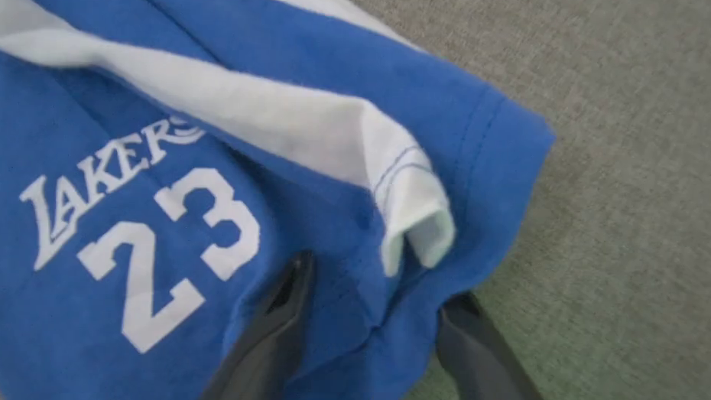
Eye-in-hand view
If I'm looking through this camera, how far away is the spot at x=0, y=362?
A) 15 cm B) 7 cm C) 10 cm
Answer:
C) 10 cm
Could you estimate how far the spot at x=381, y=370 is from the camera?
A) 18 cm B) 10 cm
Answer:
B) 10 cm
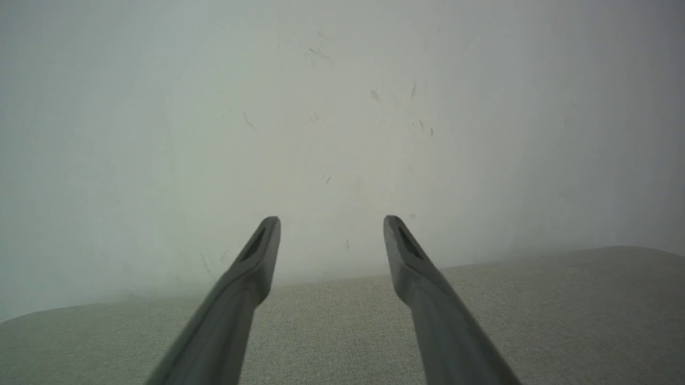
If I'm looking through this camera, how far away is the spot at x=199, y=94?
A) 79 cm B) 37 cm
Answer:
B) 37 cm
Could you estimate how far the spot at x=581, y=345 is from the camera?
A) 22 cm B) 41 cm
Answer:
A) 22 cm
